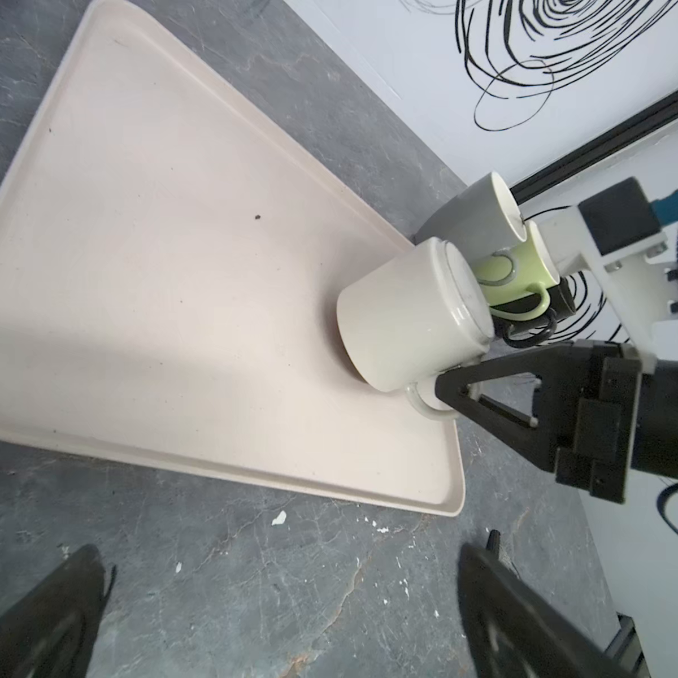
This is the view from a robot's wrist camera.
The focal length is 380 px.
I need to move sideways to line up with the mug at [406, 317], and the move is 8.3 centimetres right.
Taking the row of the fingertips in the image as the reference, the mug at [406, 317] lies above it.
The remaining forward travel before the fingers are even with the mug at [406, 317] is 16.5 centimetres.
